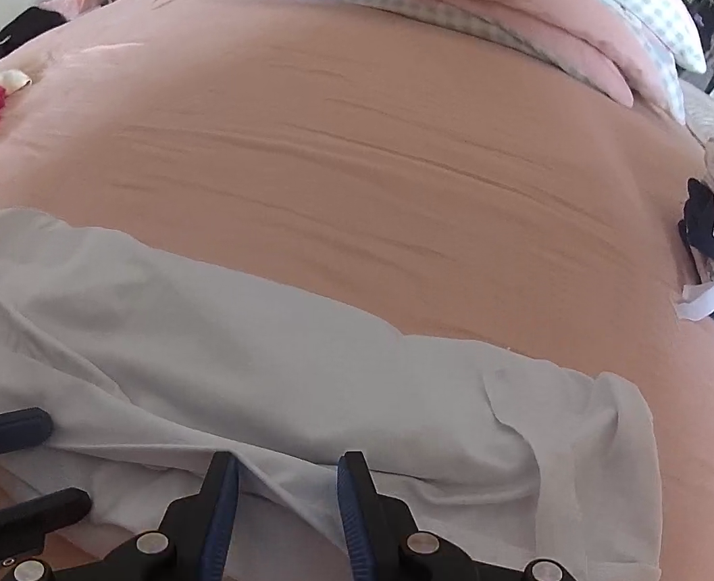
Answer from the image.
From this vantage point, how far off is the spot at (409,379) (centimeters)? Roughly is fine. Leave out the unit.
=> 15
Point to a pink bed, then give the depth in centimeters. Don't guess: give 'null' if it isn't shown.
=> (360,156), 30 centimetres
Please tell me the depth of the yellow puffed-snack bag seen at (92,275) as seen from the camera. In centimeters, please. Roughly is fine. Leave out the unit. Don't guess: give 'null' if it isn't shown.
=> null
